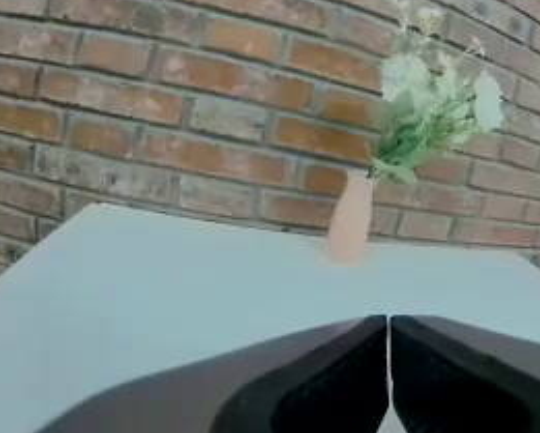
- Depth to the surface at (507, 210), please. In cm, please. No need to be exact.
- Approximately 50 centimeters.
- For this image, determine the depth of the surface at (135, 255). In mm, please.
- The camera is 387 millimeters from the surface at (135, 255).
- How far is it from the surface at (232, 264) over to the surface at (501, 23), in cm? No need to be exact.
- About 58 centimeters.
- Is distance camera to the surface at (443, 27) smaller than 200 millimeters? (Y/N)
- N
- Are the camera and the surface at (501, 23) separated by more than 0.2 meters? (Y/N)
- Y
